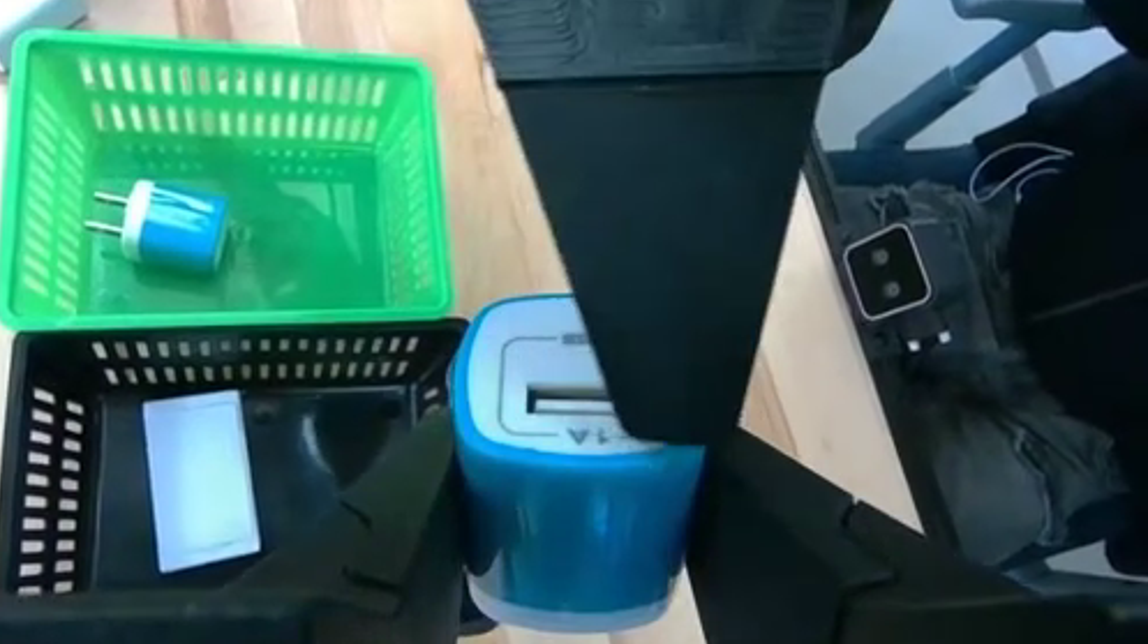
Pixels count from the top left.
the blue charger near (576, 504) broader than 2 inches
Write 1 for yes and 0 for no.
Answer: 0
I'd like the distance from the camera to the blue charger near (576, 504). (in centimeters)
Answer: 8 centimeters
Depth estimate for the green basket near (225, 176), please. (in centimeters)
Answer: 33 centimeters
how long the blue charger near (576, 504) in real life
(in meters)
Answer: 0.04 meters
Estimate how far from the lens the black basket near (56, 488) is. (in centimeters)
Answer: 25 centimeters
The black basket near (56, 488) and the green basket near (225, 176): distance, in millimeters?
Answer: 147 millimeters
